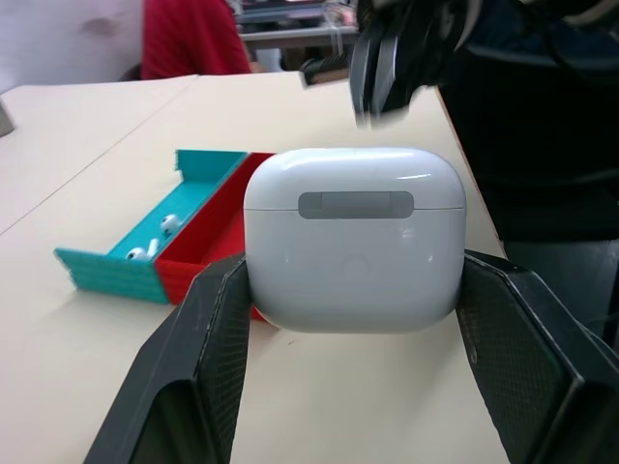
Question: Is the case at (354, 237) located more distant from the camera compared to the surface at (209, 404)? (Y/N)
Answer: Y

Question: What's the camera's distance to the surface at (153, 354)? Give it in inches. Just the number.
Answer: 2.4

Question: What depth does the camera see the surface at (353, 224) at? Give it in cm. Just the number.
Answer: 8.6

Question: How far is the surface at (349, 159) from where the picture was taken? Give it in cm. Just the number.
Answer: 8.4

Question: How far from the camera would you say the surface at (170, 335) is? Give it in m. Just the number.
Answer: 0.064

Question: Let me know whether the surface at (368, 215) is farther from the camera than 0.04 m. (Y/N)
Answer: Y

